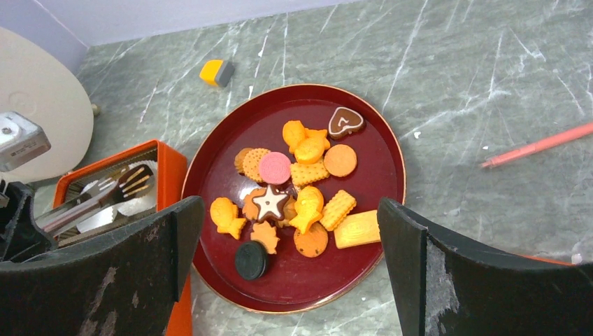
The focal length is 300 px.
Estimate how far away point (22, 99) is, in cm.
46.5
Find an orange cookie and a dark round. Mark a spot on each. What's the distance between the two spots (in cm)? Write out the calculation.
Orange cookie: at (340, 155), depth: about 38.3 cm
Dark round: at (249, 255), depth: about 36.0 cm
Offset in the image plane: about 16.3 cm
Depth offset = 38.3 - 36.0 = 2.3 cm
Distance = sqrt(offset in the image plane^2 + depth offset^2) = sqrt(16.3^2 + 2.3^2) = 16.5 cm
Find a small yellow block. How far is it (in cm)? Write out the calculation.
Location: (356, 230)
Opposite edges: (353, 214), (359, 244)
Size in pixels = sqrt((359 - 353)^2 + (244 - 214)^2) = 31 px
Physical size: about 3.4 cm
Distance = focal length * physical size / size in pixels = 300 * 3.4 / 31 = 32.9 cm
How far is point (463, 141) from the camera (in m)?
0.355
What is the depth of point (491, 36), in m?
0.397
